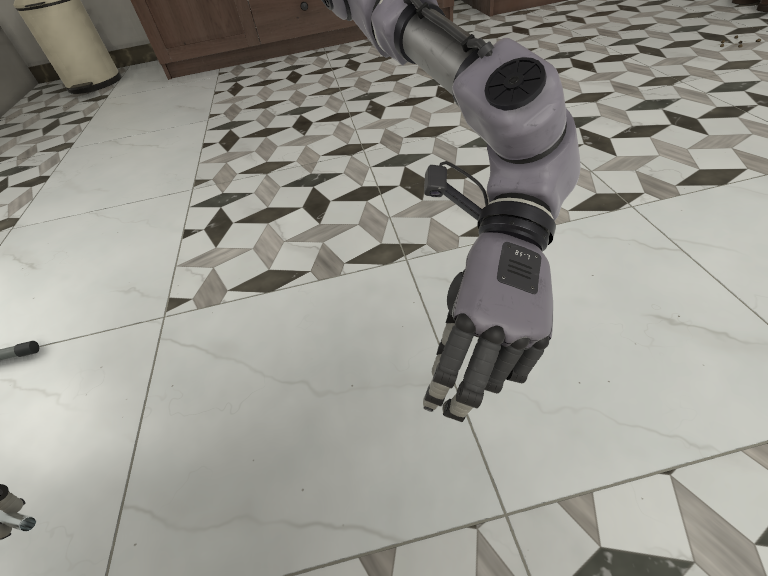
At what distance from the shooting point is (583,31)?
172.5 cm

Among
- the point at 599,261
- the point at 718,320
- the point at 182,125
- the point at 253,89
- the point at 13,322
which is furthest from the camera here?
the point at 253,89

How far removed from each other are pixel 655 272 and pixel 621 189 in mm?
272

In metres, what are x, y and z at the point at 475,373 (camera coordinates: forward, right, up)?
(0.310, 0.067, -0.063)

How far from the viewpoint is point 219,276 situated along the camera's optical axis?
91.1 cm

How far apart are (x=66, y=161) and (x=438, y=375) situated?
1.67 metres

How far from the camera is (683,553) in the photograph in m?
0.47

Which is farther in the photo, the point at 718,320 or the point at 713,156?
the point at 713,156

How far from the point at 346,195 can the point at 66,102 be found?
66.65 inches

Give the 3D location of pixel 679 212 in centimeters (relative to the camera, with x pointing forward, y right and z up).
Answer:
(87.2, 61.1, 15.6)

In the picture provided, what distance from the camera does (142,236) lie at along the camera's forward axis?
41.66 inches

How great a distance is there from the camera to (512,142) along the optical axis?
0.33 meters

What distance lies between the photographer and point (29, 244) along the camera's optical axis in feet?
3.60

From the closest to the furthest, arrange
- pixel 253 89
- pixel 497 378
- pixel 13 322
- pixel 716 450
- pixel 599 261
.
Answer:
1. pixel 497 378
2. pixel 716 450
3. pixel 599 261
4. pixel 13 322
5. pixel 253 89

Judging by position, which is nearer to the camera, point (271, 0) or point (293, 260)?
point (293, 260)

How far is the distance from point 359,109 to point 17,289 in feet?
3.57

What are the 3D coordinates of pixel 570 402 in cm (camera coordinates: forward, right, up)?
(61.2, 27.0, -16.6)

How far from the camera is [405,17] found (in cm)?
40.7

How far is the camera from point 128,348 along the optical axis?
2.607 feet

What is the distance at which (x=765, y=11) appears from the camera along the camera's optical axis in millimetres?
1614

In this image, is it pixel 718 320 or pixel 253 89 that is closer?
pixel 718 320

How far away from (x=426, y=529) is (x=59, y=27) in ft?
7.81

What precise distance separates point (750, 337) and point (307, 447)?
693mm
